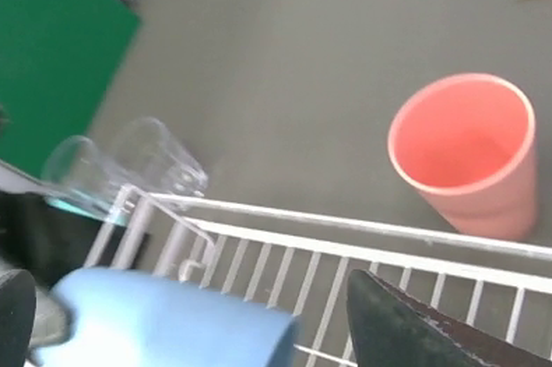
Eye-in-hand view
Input: If the blue cup located at 180,363 stays put and the pink cup located at 460,140 is nudged so they separate, which way is the pink cup located at 460,140 nudged, right or left, as the camera sees it?
Output: Right.
Input: To move the view from the pink cup located at 460,140 over to the blue cup located at 180,363, should the frame pan left or right?
Output: Left.
Input: If a radar at the camera scanned the scene, which of the pink cup located at 460,140 or the blue cup located at 180,363 would give the longer echo delay?
Output: The pink cup.
Input: Would a depth camera at this viewpoint give the pink cup located at 460,140 a greater depth reading than the blue cup located at 180,363?
Output: Yes.
